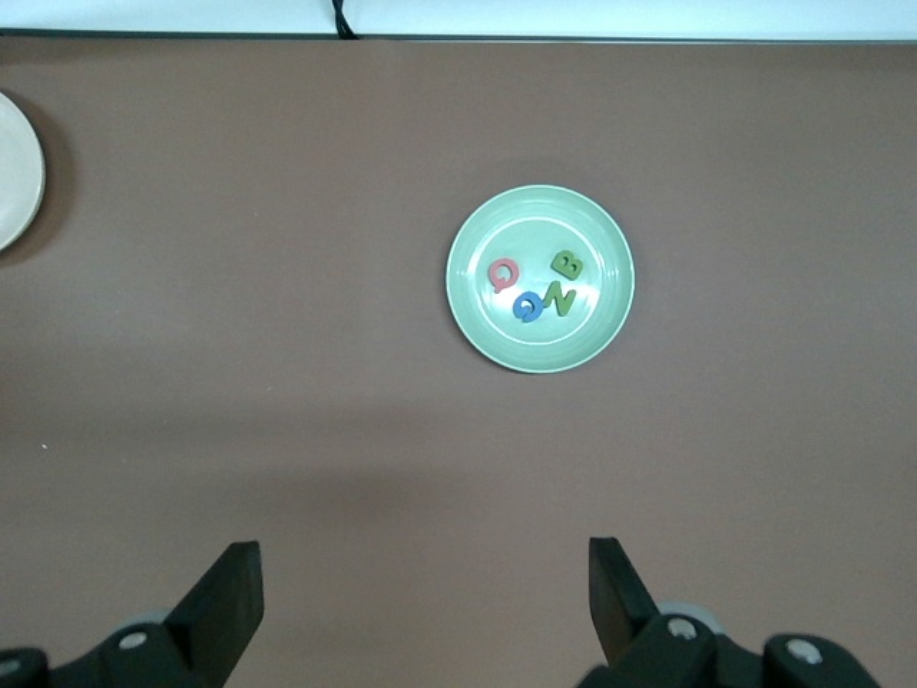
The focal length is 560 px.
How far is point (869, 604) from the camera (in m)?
0.603
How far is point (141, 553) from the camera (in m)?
0.596
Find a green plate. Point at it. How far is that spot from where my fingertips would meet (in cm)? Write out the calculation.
Where the fingertips would meet: at (425, 548), depth: about 16.4 cm
Green plate: at (473, 307), depth: about 59.0 cm
Ahead = object depth - fingertip depth = 59.0 - 16.4 = 42.6 cm
Right of the fingertips: about 2.3 cm
Down from the fingertips: about -10.1 cm
Distance = sqrt(ahead^2 + right^2 + down^2) = sqrt(42.6^2 + 2.3^2 + (-10.1)^2) = 43.8 cm
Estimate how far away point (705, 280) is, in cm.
60.5
